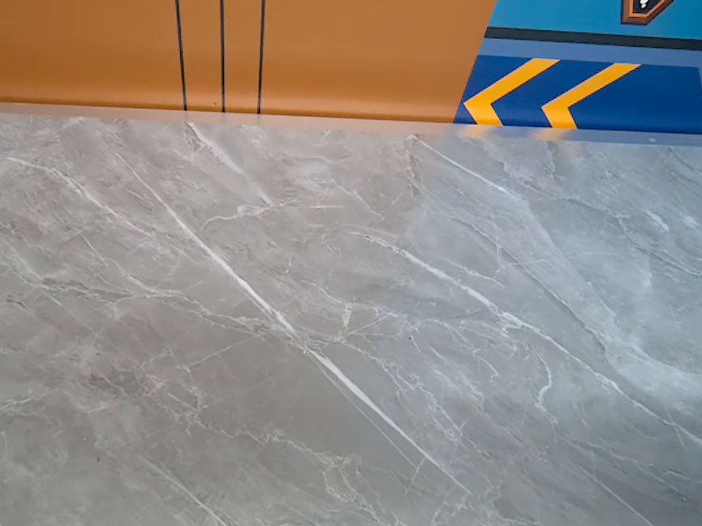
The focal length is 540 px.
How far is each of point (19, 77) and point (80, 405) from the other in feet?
1.079

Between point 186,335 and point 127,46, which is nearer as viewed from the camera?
point 186,335

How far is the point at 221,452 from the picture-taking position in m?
0.322

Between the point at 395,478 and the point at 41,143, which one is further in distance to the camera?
the point at 41,143

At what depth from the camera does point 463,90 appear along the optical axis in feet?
1.869

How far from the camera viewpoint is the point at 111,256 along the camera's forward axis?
395 mm

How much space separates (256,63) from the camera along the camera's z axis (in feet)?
1.696

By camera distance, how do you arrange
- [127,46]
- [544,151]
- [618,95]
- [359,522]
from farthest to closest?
1. [618,95]
2. [544,151]
3. [127,46]
4. [359,522]

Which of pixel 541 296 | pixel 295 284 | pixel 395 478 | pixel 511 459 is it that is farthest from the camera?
pixel 541 296

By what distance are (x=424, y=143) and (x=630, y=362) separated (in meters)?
0.251

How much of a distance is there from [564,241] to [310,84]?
269 millimetres

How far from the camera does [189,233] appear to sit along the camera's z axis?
42.2cm

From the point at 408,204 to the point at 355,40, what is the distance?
154 mm

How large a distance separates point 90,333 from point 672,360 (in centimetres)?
42.0

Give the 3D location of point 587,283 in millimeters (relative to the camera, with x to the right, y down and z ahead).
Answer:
(187, 17, 461)

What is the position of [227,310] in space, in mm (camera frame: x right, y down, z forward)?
(-91, 33, 385)

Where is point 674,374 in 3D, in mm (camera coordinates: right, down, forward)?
(231, 77, 419)

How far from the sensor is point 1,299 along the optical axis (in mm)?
357

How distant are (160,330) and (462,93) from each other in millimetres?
377

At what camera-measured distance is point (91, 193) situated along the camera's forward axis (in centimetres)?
42.9

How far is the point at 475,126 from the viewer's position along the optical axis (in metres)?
0.603

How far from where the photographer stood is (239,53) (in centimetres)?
50.7

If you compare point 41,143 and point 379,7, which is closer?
point 41,143
